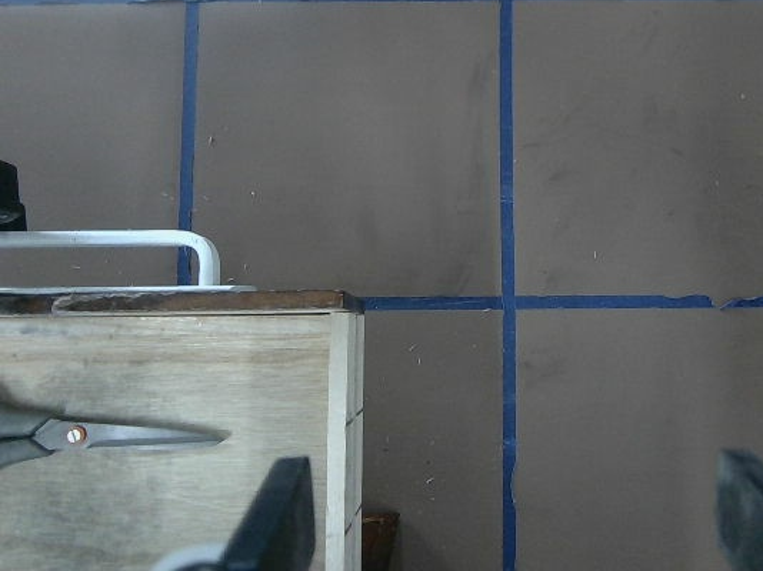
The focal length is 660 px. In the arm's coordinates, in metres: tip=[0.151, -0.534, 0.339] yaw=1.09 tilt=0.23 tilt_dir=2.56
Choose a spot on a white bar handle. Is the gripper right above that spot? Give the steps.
White bar handle: at (15, 239)
Going straight down, the gripper lands at: (471, 366)
Offset right in the image: about -0.247 m
Offset up in the image: about 0.082 m
Image right, in the arm's axes = (cos(yaw), sin(yaw)) = (cos(1.09), sin(1.09)) = (0.462, 0.887)
Image up, in the arm's axes = (-sin(yaw), cos(yaw)) = (-0.887, 0.462)
Move = offset right * image right + offset up * image up = -0.247 * (0.462, 0.887) + 0.082 * (-0.887, 0.462) = (-0.187, -0.181) m
Goal = tip + move = (0.151, -0.534) + (-0.187, -0.181) = (-0.036, -0.715) m
Distance to move = sqrt((-0.187)^2 + (-0.181)^2) = 0.260 m
Lined up (within 0.02 m)? 0.260 >= 0.02, so no
